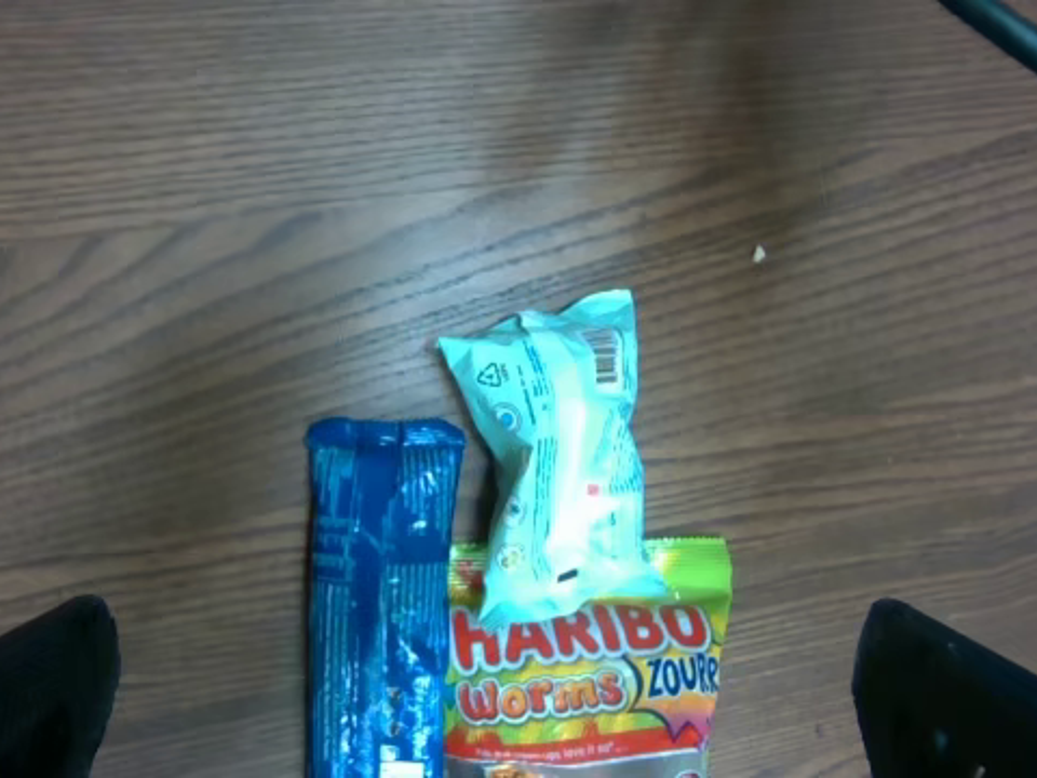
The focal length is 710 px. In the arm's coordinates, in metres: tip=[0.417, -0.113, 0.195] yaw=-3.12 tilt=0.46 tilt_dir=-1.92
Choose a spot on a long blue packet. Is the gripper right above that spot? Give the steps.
Long blue packet: at (383, 463)
Going straight down, the gripper lands at: (390, 464)
Gap right in the image: about -0.002 m
Gap up in the image: about 0.000 m
Image right, in the arm's axes = (cos(yaw), sin(yaw)) = (cos(-3.12), sin(-3.12)) = (-1.000, -0.022)
Image up, in the arm's axes = (-sin(yaw), cos(yaw)) = (0.022, -1.000)
Move = gap right * image right + gap up * image up = -0.002 * (-1.000, -0.022) + 0.000 * (0.022, -1.000) = (0.002, 0.000) m
New position = tip + move = (0.417, -0.113) + (0.002, 0.000) = (0.419, -0.113) m
Length of the move = sqrt(0.002^2 + 0.000^2) = 0.002 m
Lined up (within 0.02 m)? 0.002 < 0.02, so yes
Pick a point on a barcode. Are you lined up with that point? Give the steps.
Barcode: at (599, 338)
Going straight down, the gripper lands at: (390, 464)
Gap right in the image: about 0.081 m
Gap up in the image: about 0.050 m
Image right, in the arm's axes = (cos(yaw), sin(yaw)) = (cos(-3.12), sin(-3.12)) = (-1.000, -0.022)
Image up, in the arm's axes = (-sin(yaw), cos(yaw)) = (0.022, -1.000)
Move = gap right * image right + gap up * image up = 0.081 * (-1.000, -0.022) + 0.050 * (0.022, -1.000) = (-0.080, -0.052) m
New position = tip + move = (0.417, -0.113) + (-0.080, -0.052) = (0.337, -0.165) m
Length of the move = sqrt((-0.080)^2 + (-0.052)^2) = 0.095 m
Lined up (within 0.02 m)? 0.095 >= 0.02, so no
